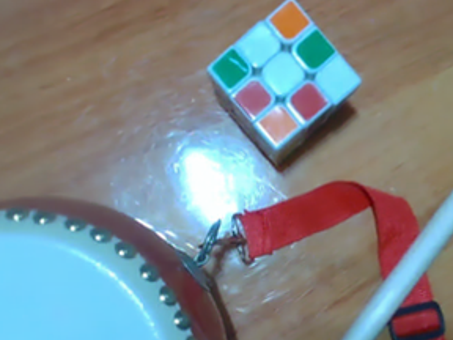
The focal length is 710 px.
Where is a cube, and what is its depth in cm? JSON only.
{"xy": [285, 77], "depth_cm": 35.2}
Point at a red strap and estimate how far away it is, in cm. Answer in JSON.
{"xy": [313, 211], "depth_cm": 40.4}
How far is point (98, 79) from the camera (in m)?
0.413
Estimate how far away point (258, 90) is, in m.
0.352
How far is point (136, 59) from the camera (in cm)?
41.2
